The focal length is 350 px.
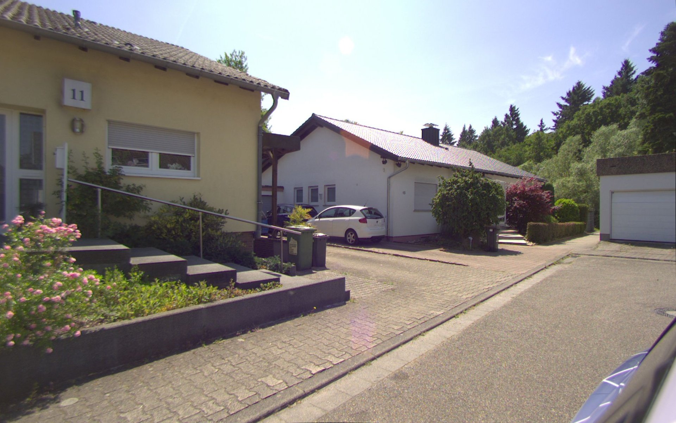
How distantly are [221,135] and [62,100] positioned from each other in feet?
9.23

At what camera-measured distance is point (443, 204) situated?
1373 cm

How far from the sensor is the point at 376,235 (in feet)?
45.9

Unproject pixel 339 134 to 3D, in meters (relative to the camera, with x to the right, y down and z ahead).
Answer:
(0.31, -3.66, 18.32)

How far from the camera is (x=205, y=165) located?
298 inches

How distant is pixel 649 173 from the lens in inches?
574

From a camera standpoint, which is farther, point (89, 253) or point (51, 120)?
point (51, 120)

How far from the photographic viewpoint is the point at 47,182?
19.2 feet

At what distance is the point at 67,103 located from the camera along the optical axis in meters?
5.86

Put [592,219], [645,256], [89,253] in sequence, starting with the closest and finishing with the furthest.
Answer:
[89,253], [645,256], [592,219]

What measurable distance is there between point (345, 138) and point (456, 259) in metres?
9.30

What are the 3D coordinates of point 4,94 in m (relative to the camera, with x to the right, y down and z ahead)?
(-5.17, -1.70, 5.49)

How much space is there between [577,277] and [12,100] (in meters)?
11.3

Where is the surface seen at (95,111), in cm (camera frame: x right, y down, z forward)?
(-425, -165, 626)

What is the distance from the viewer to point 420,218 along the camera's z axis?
16749 mm

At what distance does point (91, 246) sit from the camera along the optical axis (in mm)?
4325

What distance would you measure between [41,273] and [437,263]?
8831 millimetres

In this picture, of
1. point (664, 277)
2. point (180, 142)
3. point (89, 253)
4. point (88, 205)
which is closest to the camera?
point (89, 253)

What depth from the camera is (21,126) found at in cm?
589

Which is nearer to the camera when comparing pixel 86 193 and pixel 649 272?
pixel 86 193

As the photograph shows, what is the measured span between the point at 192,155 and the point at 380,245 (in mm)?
8244

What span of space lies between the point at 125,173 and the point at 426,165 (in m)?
13.6

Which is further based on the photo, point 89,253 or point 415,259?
point 415,259
